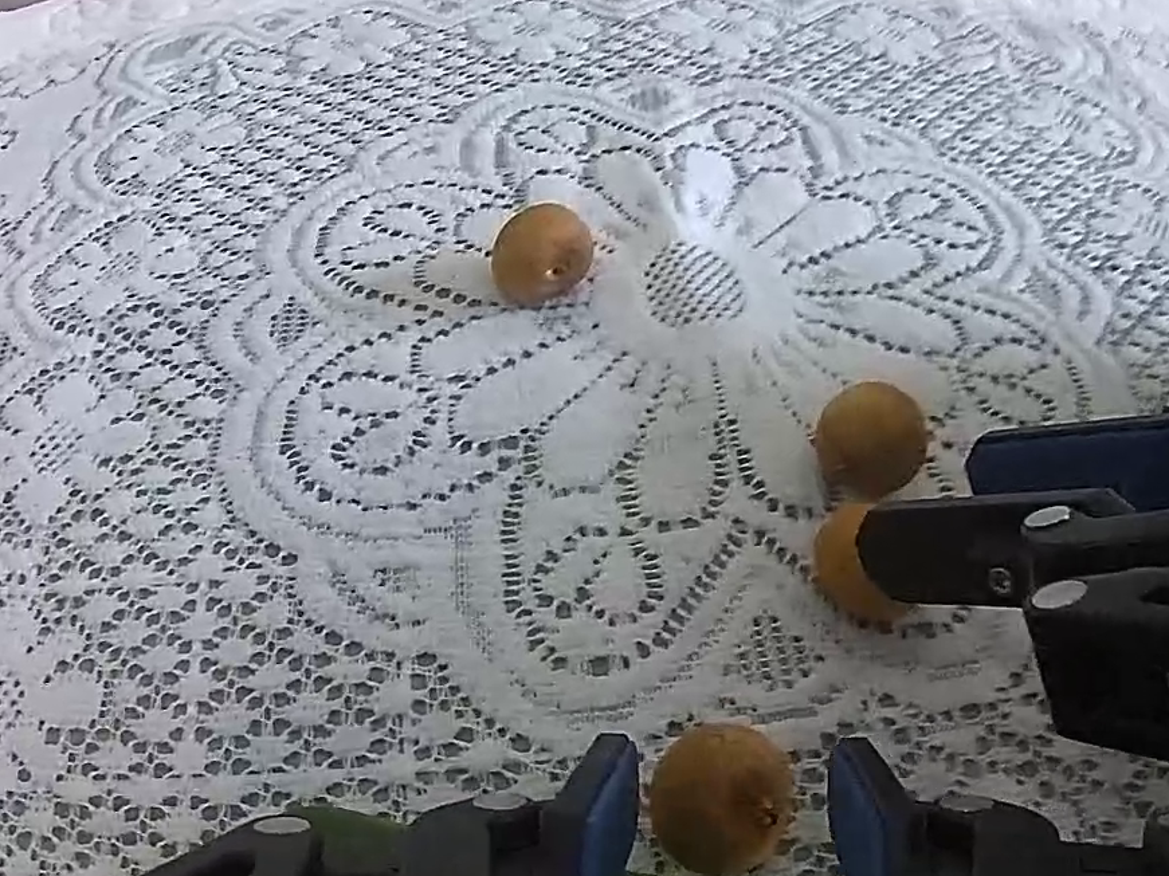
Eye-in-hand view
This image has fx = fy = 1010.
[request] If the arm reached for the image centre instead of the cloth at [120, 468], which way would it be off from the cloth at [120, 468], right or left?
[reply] right
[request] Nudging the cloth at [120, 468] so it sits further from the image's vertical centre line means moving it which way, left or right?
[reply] left
